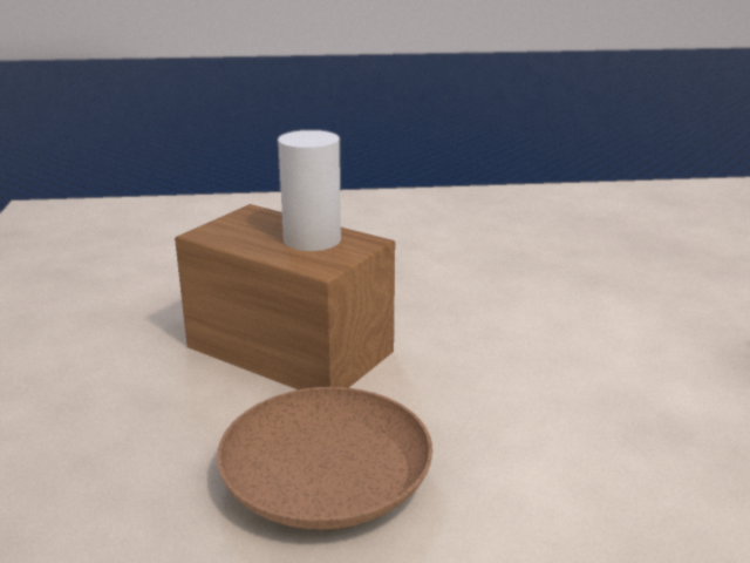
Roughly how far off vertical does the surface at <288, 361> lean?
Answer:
approximately 0 degrees
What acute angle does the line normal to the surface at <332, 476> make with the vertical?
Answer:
approximately 0 degrees
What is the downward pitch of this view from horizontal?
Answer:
approximately 26 degrees
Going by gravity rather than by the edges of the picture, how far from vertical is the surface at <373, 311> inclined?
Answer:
approximately 0 degrees
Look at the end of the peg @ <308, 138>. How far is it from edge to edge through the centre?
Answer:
approximately 2cm
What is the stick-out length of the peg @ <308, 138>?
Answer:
approximately 4cm
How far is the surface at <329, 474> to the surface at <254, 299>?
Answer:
approximately 7cm
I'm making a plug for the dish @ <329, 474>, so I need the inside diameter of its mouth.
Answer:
approximately 6cm
